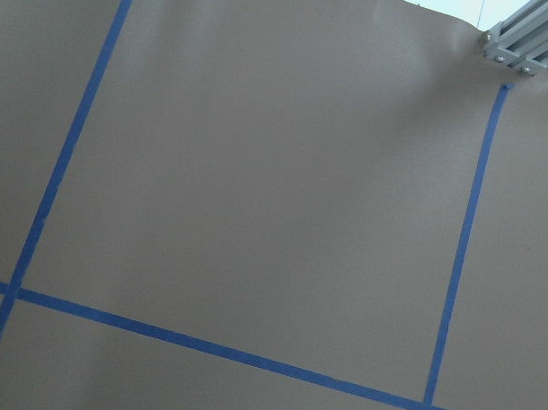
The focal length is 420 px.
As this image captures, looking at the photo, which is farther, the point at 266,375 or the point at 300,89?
the point at 300,89

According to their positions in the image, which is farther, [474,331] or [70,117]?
[474,331]

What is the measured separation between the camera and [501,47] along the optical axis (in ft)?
1.411

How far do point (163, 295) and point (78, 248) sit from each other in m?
0.087

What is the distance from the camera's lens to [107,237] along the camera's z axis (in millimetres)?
384

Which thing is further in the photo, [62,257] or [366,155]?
[366,155]

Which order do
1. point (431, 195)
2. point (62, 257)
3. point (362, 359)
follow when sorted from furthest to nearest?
point (431, 195) → point (362, 359) → point (62, 257)

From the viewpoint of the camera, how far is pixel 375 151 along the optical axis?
42.8cm

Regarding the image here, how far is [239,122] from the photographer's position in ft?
1.352

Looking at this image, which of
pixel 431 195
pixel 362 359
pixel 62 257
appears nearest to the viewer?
pixel 62 257

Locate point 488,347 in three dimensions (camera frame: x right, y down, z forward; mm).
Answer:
(218, 146, 423)

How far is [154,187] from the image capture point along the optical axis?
39.4cm

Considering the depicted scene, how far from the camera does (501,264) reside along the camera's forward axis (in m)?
0.434

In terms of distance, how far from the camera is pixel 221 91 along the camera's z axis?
41.3 cm

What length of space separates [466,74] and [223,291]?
0.344 metres

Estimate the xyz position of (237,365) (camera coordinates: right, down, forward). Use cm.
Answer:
(-3.4, 14.9, 38.8)

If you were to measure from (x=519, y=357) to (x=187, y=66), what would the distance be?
0.448 meters

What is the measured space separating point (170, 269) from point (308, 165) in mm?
167

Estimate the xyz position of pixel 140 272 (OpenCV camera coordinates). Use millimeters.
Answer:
(-122, 62, 385)

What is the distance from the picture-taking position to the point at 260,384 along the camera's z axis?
389mm

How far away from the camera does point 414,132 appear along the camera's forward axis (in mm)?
436

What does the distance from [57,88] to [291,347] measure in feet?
1.076

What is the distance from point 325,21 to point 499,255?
30.6cm
